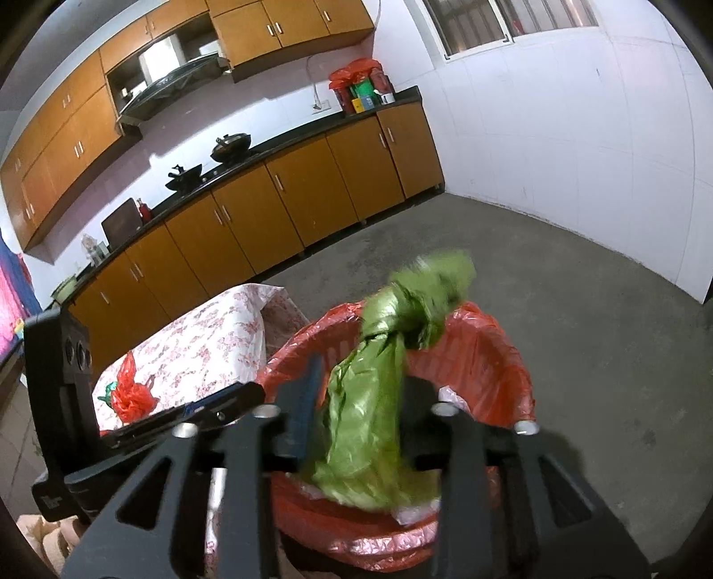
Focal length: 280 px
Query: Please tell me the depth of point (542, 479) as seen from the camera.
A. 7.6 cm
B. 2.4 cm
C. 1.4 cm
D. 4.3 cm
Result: D
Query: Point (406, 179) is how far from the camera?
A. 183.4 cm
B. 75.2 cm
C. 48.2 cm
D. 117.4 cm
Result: A
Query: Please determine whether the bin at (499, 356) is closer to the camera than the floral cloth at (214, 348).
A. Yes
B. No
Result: A
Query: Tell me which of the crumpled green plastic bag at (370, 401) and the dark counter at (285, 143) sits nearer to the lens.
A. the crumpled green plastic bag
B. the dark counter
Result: A
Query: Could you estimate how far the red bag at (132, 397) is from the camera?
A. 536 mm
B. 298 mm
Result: B
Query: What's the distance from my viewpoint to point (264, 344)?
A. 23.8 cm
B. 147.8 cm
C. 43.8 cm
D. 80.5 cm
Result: C
